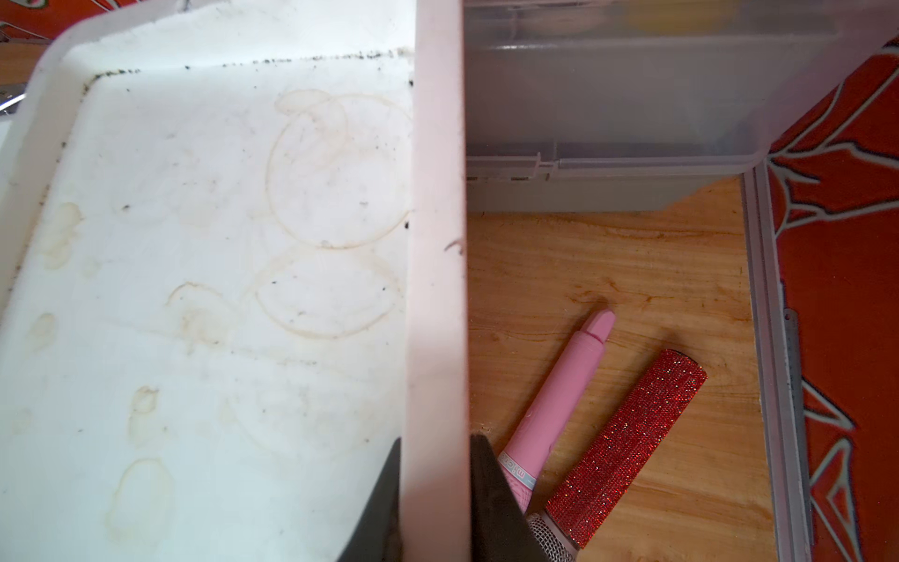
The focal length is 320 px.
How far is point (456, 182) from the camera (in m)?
0.08
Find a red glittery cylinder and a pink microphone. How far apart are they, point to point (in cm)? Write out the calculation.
Red glittery cylinder: pixel (582, 502), depth ≈ 26.9 cm
Pink microphone: pixel (526, 453), depth ≈ 28.4 cm
Offset across the image ≈ 5.4 cm
Depth offset = 28.4 − 26.9 = 1.5 cm
Straight-line distance = √(offset across the image² + depth offset²) = √(5.4² + 1.5²) = 5.6 cm
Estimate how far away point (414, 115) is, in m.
0.09
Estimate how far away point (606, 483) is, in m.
0.27
